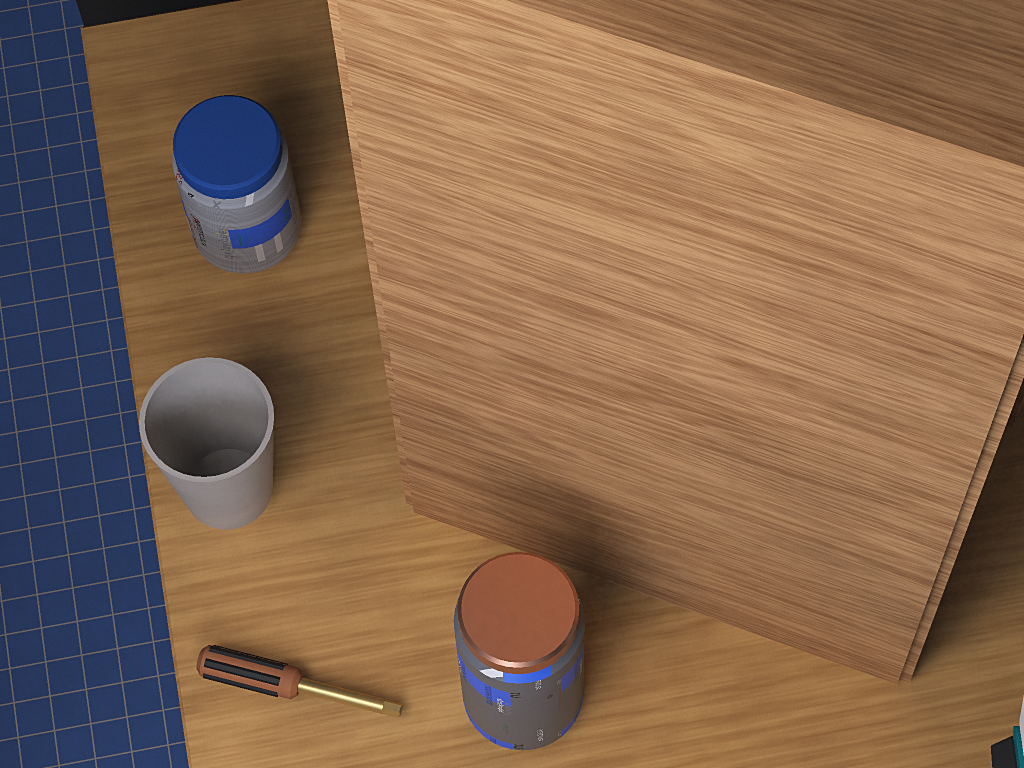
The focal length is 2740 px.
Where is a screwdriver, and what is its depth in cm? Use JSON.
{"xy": [280, 680], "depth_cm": 150.6}
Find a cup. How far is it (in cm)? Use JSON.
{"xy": [212, 439], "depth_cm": 156.5}
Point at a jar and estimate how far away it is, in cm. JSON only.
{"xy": [520, 650], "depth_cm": 137.4}
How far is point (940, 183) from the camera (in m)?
1.008
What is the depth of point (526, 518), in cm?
150.2
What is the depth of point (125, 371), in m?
2.350
